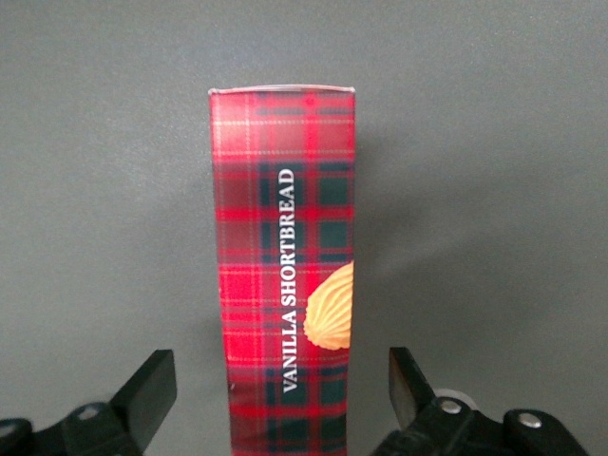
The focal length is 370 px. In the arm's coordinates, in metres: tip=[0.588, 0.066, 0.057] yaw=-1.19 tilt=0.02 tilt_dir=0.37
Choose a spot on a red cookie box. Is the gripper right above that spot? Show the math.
Red cookie box: at (286, 286)
Going straight down, the gripper lands at: (279, 350)
Offset right in the picture ≈ 0.006 m
Offset up in the picture ≈ 0.043 m
Picture right, in the arm's axes = (cos(yaw), sin(yaw)) = (cos(-1.19), sin(-1.19)) = (0.372, -0.928)
Picture up, in the arm's axes = (-sin(yaw), cos(yaw)) = (0.928, 0.372)
Move = offset right × picture right + offset up × picture up = 0.006 × (0.372, -0.928) + 0.043 × (0.928, 0.372) = (0.042, 0.010) m
Goal = tip + move = (0.588, 0.066) + (0.042, 0.010) = (0.630, 0.076) m
Distance to move = √(0.042² + 0.010²) = 0.043 m
Lined up (within 0.02 m)? 0.043 ≥ 0.02, so no
